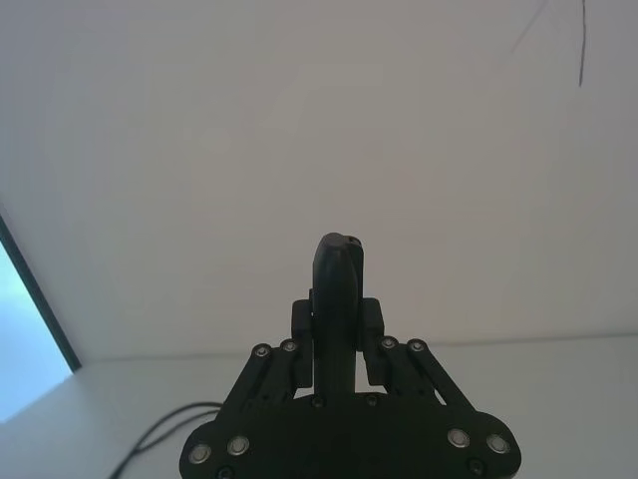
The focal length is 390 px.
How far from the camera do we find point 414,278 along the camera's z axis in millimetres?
566

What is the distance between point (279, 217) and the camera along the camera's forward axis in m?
0.57

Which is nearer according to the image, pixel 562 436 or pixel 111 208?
pixel 562 436

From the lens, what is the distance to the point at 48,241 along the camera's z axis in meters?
0.70

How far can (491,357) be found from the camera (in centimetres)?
52.7

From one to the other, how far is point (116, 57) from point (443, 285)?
0.55 meters

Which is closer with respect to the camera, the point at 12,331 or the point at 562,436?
the point at 562,436

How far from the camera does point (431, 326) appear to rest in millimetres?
591

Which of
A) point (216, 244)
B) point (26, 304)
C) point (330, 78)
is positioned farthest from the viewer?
point (26, 304)

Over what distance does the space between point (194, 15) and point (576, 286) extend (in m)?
0.60

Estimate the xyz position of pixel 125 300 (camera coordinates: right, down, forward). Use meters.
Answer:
(-0.363, 0.114, 0.722)

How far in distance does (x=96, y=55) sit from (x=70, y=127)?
4.88 inches

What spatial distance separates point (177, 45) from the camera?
50.4 centimetres

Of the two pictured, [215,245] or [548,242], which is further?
[215,245]

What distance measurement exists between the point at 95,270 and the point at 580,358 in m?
0.78

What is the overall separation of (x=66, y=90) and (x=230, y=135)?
0.850 feet

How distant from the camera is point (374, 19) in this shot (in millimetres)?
443

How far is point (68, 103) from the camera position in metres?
0.57

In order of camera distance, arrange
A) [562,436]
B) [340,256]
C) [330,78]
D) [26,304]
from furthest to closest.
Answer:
[26,304], [330,78], [562,436], [340,256]

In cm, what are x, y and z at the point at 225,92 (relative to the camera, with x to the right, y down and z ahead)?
(-12.6, -19.5, 51.7)

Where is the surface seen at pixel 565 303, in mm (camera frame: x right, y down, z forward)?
(327, 86, 519)

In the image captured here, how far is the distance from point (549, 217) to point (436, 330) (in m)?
0.23

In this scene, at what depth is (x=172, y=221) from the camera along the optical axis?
2.038 feet
